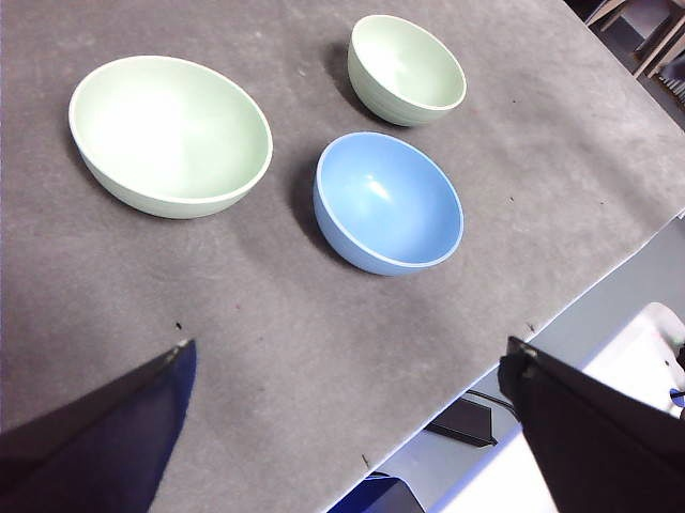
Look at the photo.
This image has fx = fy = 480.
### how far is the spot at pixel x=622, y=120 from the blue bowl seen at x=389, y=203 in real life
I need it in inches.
21.8 inches

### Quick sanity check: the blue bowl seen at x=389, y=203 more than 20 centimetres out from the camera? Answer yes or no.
Yes

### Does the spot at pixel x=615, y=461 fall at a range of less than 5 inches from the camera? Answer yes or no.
Yes

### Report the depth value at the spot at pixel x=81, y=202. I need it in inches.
13.9 inches

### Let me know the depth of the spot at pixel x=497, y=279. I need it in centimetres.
49.0 centimetres

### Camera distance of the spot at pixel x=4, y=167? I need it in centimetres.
34.4 centimetres

